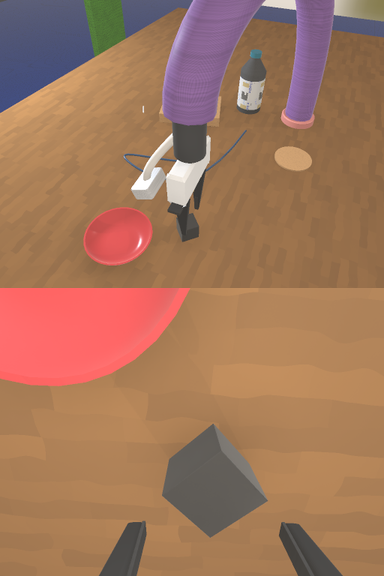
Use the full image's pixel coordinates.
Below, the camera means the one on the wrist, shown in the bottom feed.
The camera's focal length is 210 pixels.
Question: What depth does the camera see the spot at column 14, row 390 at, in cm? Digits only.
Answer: 10.7

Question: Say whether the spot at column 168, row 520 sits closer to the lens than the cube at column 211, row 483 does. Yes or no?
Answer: No.

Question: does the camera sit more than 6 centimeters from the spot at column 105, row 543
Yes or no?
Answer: Yes.

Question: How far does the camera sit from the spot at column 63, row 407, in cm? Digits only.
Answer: 11.1

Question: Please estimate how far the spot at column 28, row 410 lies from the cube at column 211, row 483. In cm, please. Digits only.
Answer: 10.3

